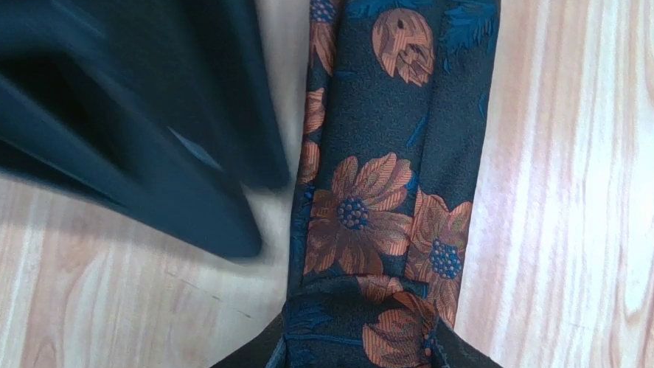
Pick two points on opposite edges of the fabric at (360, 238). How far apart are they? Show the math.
Actual span: about 5.6 cm
Edges: (291, 233), (465, 248)
Span in the image = sqrt((465 - 291)^2 + (248 - 233)^2) = 175 px
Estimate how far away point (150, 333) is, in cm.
15.7
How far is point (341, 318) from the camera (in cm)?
12.4
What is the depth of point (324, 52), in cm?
14.3
